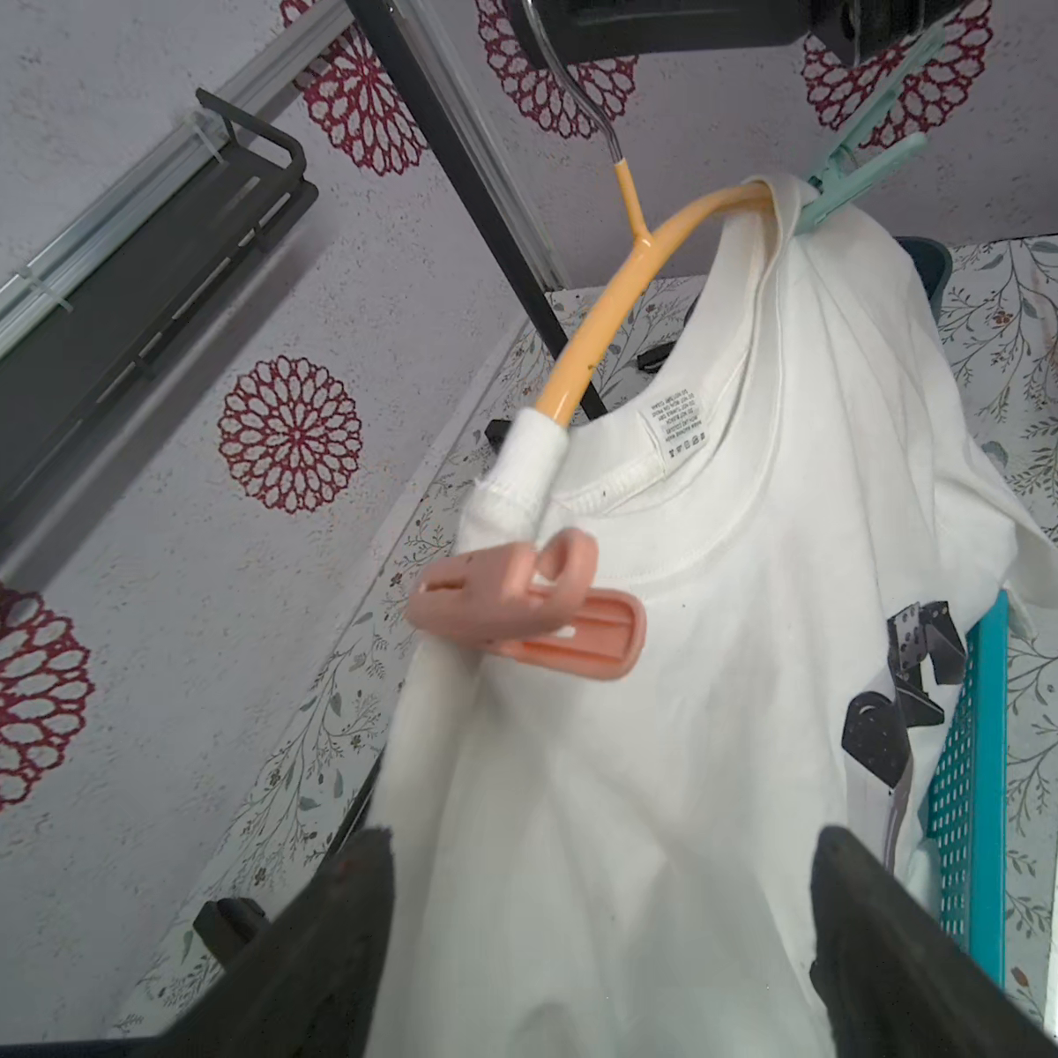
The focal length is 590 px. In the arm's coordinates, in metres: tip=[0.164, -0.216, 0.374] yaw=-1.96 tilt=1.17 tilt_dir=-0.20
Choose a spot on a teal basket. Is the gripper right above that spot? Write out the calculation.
Teal basket: at (964, 795)
Where the gripper would land: (861, 975)
Offset right in the picture ≈ 0.078 m
Offset up in the picture ≈ 0.066 m
Picture right, in the arm's axes = (cos(yaw), sin(yaw)) = (cos(-1.96), sin(-1.96)) = (-0.379, -0.925)
Picture up, in the arm's axes = (-sin(yaw), cos(yaw)) = (0.925, -0.379)
Move = offset right × picture right + offset up × picture up = 0.078 × (-0.379, -0.925) + 0.066 × (0.925, -0.379) = (0.031, -0.097) m
New position = tip + move = (0.164, -0.216) + (0.031, -0.097) = (0.195, -0.313) m
Length of the move = √(0.031² + (-0.097)²) = 0.102 m
Lined up (within 0.02 m)? 0.102 ≥ 0.02, so no
